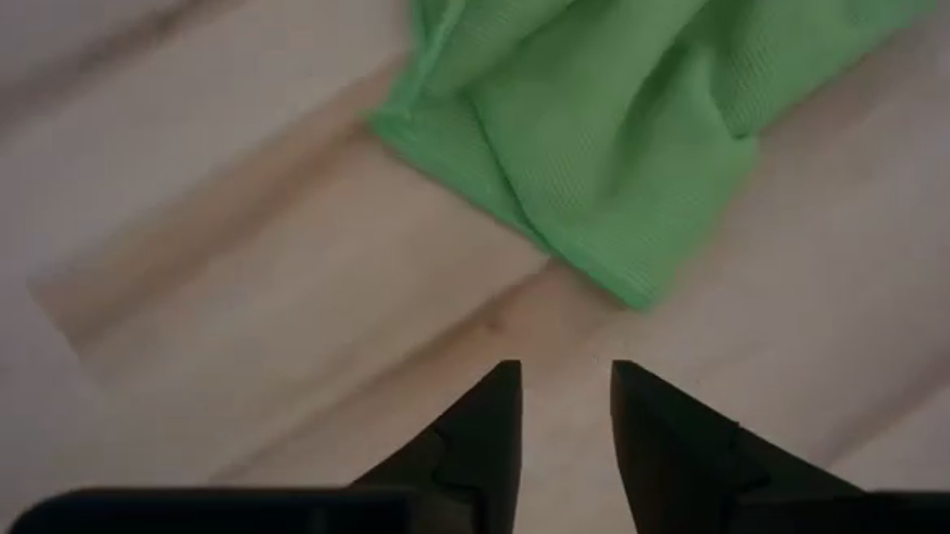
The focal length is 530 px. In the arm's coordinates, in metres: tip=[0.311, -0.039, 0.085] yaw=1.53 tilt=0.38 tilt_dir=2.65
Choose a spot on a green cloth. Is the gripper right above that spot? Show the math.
Green cloth: at (579, 109)
Where the gripper would land: (510, 344)
Error right in the image: about 0.026 m
Error up in the image: about 0.088 m
Image right, in the arm's axes = (cos(yaw), sin(yaw)) = (cos(1.53), sin(1.53)) = (0.041, 0.999)
Image up, in the arm's axes = (-sin(yaw), cos(yaw)) = (-0.999, 0.041)
Move = error right * image right + error up * image up = 0.026 * (0.041, 0.999) + 0.088 * (-0.999, 0.041) = (-0.087, 0.030) m
Goal = tip + move = (0.311, -0.039) + (-0.087, 0.030) = (0.224, -0.009) m
Length of the move = sqrt((-0.087)^2 + 0.030^2) = 0.092 m
Lined up (within 0.02 m)? 0.092 >= 0.02, so no
